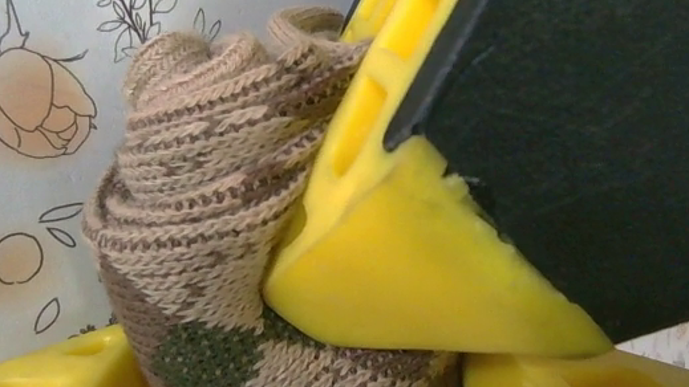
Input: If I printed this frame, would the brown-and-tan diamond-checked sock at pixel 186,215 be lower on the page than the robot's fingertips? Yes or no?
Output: no
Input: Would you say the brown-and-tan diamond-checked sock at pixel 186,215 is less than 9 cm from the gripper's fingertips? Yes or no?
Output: yes
